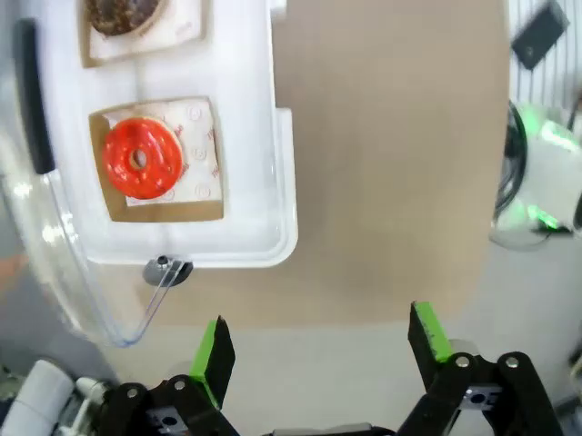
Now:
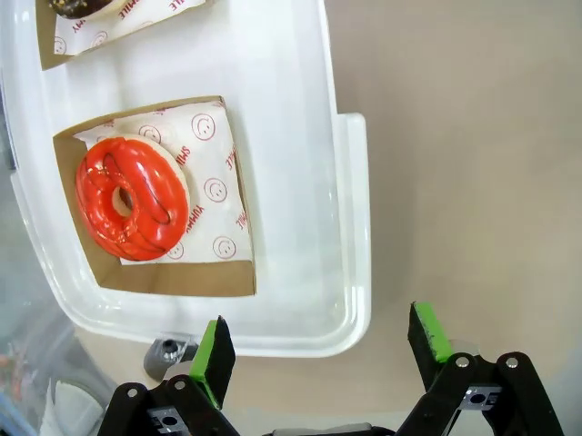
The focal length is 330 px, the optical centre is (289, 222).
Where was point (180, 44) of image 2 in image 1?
[180, 59]
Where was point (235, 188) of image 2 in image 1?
[212, 152]
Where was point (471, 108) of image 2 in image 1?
[363, 104]
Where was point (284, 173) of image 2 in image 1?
[242, 143]
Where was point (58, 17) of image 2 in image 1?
[93, 31]
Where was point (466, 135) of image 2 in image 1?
[360, 122]
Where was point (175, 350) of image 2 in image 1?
[166, 262]
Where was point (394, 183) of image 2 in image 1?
[311, 151]
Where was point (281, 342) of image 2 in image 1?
[238, 258]
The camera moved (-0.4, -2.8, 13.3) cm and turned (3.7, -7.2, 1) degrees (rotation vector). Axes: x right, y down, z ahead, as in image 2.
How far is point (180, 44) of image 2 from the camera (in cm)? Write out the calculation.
Same point in image 1: (180, 59)
Lens distortion: too large to triangulate
Depth by eye ≈ 18.6 cm
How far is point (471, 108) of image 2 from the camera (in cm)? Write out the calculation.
Same point in image 1: (363, 104)
Lens distortion: too large to triangulate
Depth by eye ≈ 18.5 cm
